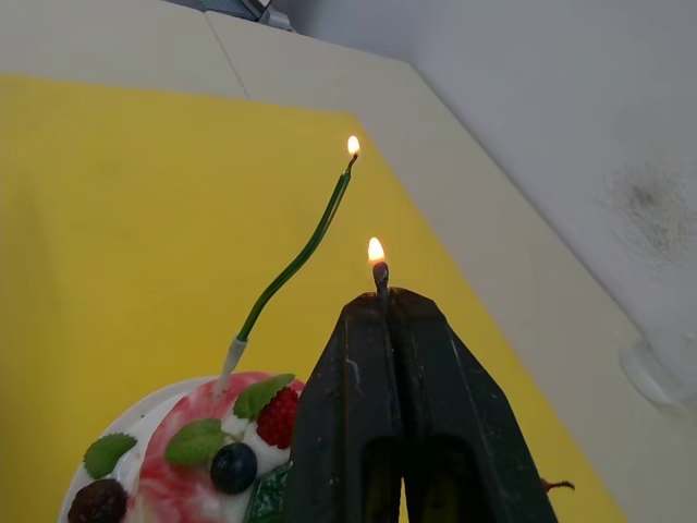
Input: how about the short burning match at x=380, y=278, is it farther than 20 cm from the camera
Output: No
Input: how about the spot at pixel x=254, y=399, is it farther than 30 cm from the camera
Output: No
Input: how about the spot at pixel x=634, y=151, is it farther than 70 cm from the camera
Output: No
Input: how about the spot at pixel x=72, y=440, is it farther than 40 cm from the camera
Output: No
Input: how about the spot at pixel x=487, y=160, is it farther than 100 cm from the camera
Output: No
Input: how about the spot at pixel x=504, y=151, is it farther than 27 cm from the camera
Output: Yes
